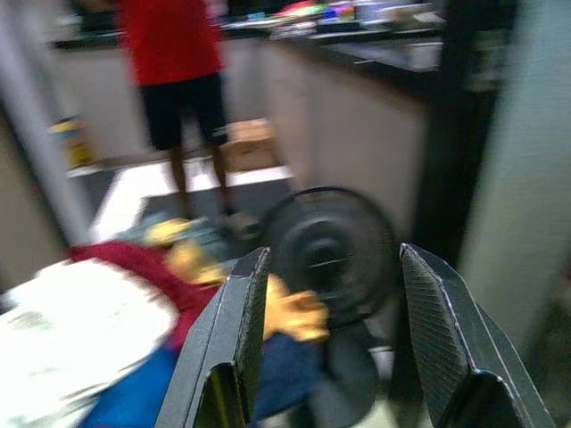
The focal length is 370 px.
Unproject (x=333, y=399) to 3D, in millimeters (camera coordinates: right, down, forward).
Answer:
(122, 496, 965)

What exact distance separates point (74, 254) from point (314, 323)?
0.318 meters

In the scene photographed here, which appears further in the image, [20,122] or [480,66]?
[20,122]

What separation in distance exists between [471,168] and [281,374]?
374 millimetres

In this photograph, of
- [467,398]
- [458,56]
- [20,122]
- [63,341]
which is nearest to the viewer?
[467,398]

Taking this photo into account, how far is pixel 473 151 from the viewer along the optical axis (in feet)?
1.629

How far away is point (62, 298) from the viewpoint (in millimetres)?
407

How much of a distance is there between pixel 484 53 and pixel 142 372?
0.516 metres

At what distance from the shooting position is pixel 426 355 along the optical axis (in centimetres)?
8.6

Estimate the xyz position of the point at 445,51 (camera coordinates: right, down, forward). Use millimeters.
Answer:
(214, -221, 488)

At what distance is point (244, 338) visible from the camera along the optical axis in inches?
2.92

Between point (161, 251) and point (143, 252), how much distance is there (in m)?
0.028

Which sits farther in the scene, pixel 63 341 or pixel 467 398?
pixel 63 341

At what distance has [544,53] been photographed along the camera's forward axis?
40.0 cm

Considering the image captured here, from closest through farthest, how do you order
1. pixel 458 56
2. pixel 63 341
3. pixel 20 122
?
pixel 63 341
pixel 458 56
pixel 20 122

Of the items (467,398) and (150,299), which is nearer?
(467,398)

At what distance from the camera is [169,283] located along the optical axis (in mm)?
395

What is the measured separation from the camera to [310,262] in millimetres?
759

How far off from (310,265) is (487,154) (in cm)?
40.0

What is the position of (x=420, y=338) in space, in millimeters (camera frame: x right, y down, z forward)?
(33, 31, 91)

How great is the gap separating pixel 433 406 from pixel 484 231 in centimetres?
51.4

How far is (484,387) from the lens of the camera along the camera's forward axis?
0.064 metres

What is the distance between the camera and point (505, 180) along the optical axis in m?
0.483
